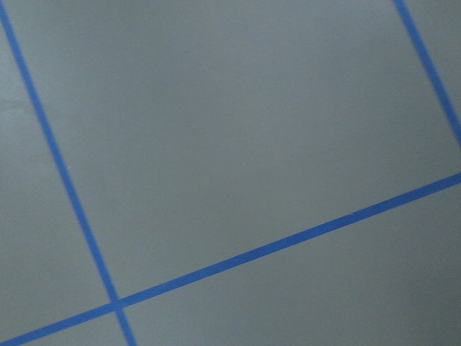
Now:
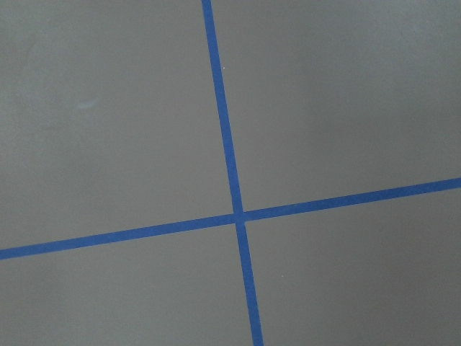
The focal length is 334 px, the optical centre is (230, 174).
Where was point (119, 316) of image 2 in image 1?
out of view
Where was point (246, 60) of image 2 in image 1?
[70, 160]
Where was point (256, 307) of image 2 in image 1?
out of view
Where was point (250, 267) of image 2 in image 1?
out of view
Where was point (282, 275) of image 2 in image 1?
out of view
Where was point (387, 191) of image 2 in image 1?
[223, 259]
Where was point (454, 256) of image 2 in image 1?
[298, 309]
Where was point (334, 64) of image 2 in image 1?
[151, 146]
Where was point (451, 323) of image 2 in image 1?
out of view
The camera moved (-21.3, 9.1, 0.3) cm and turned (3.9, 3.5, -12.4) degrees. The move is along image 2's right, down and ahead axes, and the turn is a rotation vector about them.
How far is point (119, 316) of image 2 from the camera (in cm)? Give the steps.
Match in image 1: out of view, so can't triangulate
Estimated depth ≈ 34.1 cm
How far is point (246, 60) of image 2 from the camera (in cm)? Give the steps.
Match in image 1: (70, 160)
Lens distortion: small
Corrected for the turn = (70, 160) rotated by (-3.9, -3.5, 12.4) degrees = (50, 145)
Disparity in x = 50 − 246 = -196 px
Pixels from centre = 50 − 230 = -180 px
Depth = (focal length × move right − pixels from centre × move ahead) / disparity = (334 × (-21.3) − (-180) × 0.3) / (-196) = (-7114.2 − (-54)) / (-196) = -7060.2 / (-196) = 36.0 cm
